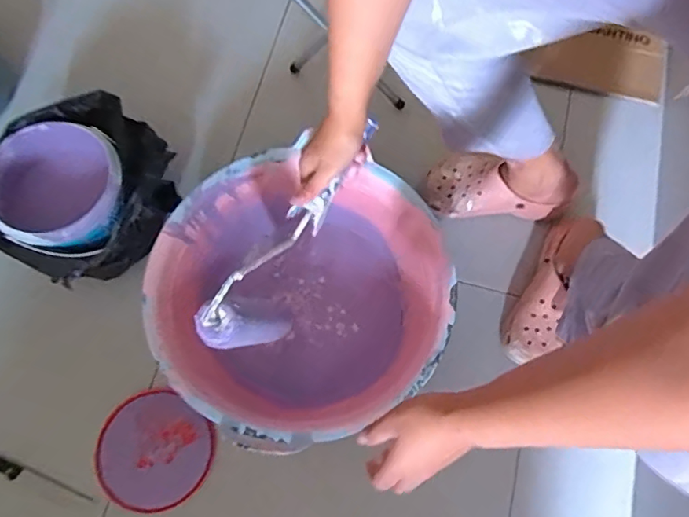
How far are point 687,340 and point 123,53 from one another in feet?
3.70

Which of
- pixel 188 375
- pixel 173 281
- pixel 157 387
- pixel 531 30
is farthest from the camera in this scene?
pixel 157 387

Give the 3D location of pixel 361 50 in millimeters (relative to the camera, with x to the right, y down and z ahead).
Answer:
(17, -196, 471)

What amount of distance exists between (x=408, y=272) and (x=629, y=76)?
635 mm

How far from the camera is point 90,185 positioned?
2.424 feet

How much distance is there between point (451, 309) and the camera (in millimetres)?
682

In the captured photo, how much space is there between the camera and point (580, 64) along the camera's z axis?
981 millimetres

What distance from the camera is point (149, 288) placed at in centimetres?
68.3

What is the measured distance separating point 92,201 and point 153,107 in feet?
1.43

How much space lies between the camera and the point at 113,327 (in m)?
0.84

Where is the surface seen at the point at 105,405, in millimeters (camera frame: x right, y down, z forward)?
(-392, 242, 840)

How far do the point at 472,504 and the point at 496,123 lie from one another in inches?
27.58

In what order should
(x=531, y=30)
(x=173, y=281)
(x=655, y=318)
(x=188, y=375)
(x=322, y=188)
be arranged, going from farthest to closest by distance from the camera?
1. (x=173, y=281)
2. (x=188, y=375)
3. (x=322, y=188)
4. (x=531, y=30)
5. (x=655, y=318)

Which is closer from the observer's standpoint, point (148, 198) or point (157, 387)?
point (148, 198)

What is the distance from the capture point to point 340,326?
0.83 metres

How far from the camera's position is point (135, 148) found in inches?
29.40

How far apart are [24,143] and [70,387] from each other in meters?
0.38

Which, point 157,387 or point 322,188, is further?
point 157,387

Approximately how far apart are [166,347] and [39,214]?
0.26 meters

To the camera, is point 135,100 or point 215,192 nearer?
point 215,192

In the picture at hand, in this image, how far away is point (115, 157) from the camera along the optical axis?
2.376 ft

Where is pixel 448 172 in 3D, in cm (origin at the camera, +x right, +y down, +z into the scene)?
(18.0, -14.9, 86.1)

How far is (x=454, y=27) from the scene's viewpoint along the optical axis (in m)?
0.52
